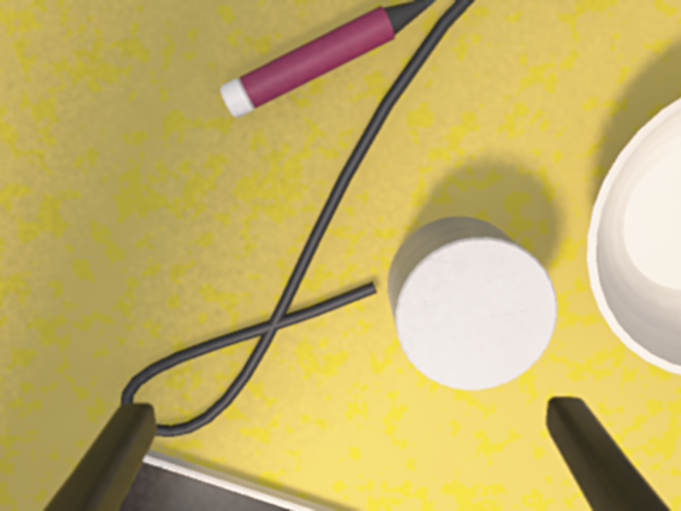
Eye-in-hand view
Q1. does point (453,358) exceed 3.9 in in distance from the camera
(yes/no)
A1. Yes.

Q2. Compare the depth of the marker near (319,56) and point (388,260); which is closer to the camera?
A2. The marker near (319,56).

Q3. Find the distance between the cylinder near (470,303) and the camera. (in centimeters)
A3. 20.8 cm.

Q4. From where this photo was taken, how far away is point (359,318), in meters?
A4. 0.251 m.

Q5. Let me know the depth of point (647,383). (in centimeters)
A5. 26.0 cm.

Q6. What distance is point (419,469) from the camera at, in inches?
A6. 10.6 in.

